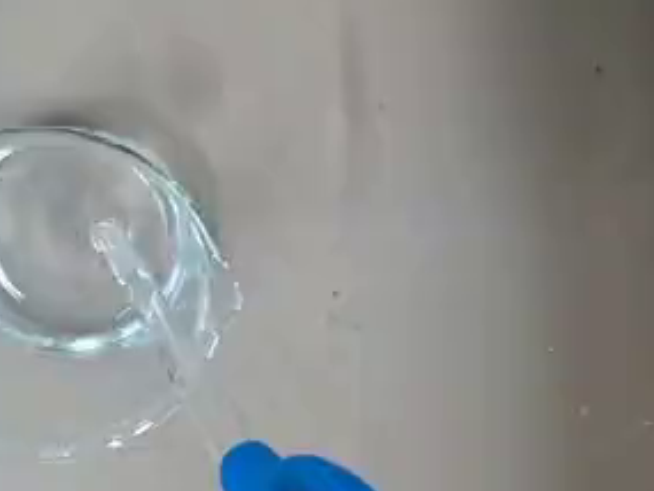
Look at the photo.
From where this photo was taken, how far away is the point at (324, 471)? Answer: 15.1 cm
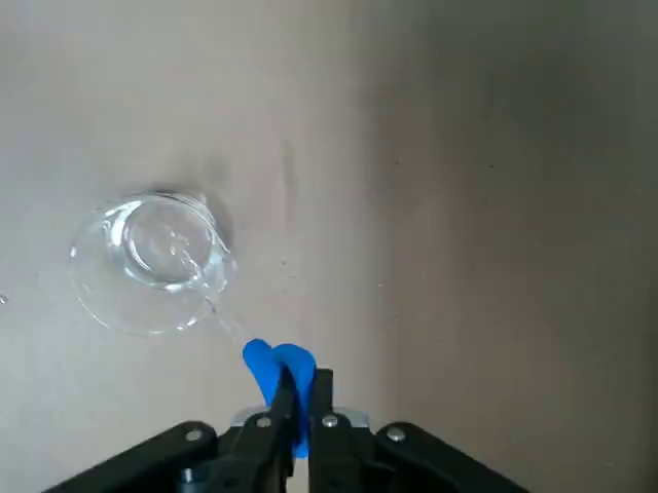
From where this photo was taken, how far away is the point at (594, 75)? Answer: 47.5 cm
